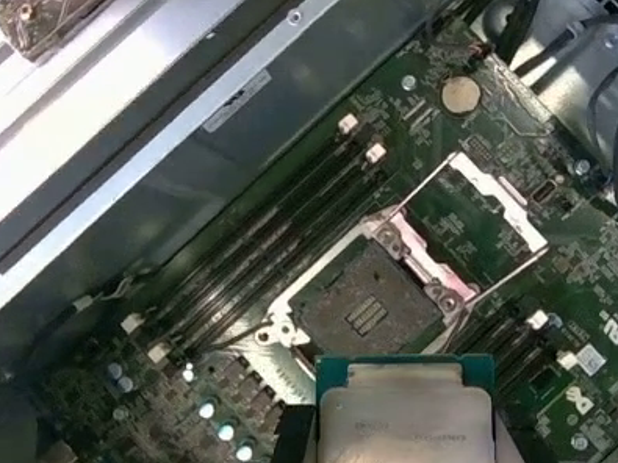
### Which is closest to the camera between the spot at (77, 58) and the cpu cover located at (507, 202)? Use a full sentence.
Weighing the spot at (77, 58) against the cpu cover located at (507, 202) for camera distance, the nearer is the cpu cover located at (507, 202).

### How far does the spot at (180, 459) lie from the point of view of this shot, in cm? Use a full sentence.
From the viewpoint of this photo, the spot at (180, 459) is 33.3 cm away.

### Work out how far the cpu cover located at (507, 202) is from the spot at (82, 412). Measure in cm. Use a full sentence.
Between the cpu cover located at (507, 202) and the spot at (82, 412), the distance is 24.6 cm.

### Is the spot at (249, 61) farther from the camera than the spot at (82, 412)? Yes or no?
No

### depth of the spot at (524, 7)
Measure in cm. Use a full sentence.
The camera is separated from the spot at (524, 7) by 32.1 cm.

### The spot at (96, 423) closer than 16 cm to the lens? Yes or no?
No

